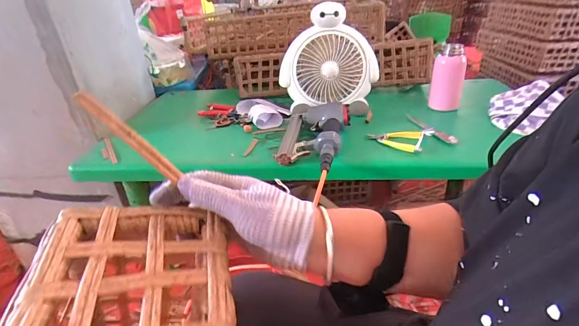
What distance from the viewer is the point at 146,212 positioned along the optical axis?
28.2 centimetres

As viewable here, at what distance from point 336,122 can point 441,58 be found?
0.969 ft

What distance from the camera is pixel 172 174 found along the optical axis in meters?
0.288

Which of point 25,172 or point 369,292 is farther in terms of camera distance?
point 25,172

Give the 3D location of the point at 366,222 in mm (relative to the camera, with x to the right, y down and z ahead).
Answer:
(69, 54, 294)

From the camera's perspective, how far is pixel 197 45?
1306 millimetres

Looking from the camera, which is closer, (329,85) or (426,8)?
(329,85)

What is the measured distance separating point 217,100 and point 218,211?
0.886m

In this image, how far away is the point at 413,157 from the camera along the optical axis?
69.5 centimetres

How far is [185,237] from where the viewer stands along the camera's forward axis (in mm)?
300

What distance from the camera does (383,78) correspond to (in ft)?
3.194

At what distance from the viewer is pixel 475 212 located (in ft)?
0.902

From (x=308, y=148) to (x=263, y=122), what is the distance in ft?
0.660

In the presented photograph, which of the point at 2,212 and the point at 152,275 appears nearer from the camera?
the point at 152,275

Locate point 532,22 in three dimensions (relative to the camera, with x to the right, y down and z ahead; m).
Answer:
(0.670, -0.389, 0.907)

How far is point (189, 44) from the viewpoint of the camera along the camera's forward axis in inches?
51.99

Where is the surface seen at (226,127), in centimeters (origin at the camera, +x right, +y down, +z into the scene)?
(-17.2, -9.6, 90.1)

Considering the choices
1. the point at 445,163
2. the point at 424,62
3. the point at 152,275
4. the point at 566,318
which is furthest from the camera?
the point at 424,62

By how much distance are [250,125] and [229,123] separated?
0.265ft

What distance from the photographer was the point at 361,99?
34.17 inches

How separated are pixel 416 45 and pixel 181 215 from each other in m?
0.846

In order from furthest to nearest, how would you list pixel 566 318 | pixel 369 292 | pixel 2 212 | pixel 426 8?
pixel 426 8 > pixel 2 212 > pixel 369 292 > pixel 566 318

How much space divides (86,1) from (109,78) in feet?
0.671
